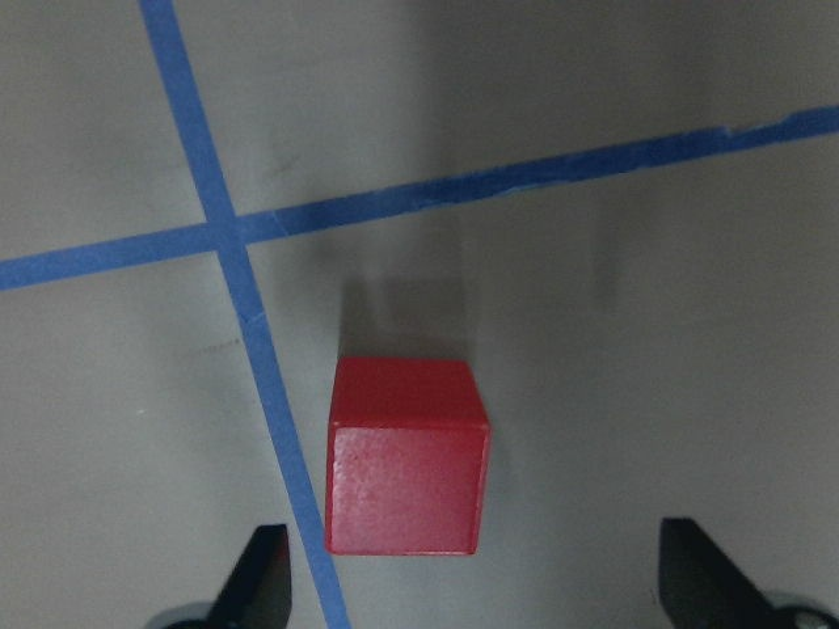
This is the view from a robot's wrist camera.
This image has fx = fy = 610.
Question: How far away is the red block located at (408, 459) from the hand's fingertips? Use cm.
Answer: It measures 3.6 centimetres.

